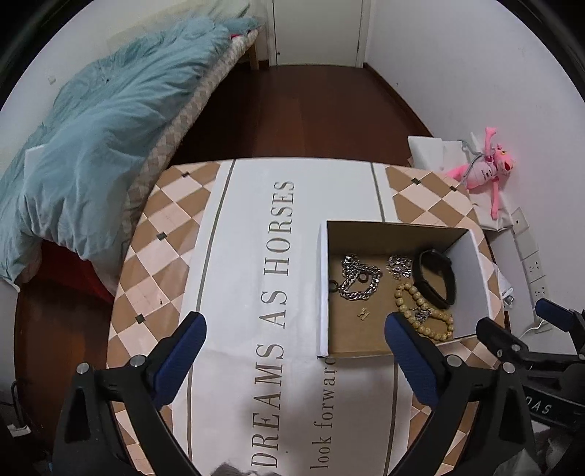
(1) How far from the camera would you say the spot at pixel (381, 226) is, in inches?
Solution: I'd estimate 8.2 in.
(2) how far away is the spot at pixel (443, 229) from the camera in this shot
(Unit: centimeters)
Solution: The camera is 20.4 cm from the spot at pixel (443, 229).
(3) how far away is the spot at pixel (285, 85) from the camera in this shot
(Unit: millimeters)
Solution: The camera is 1397 mm from the spot at pixel (285, 85).
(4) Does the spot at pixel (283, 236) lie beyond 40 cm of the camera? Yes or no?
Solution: No
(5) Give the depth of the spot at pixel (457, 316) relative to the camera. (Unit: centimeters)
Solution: I'd say 21.0 cm.
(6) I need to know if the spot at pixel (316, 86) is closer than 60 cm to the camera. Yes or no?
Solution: No
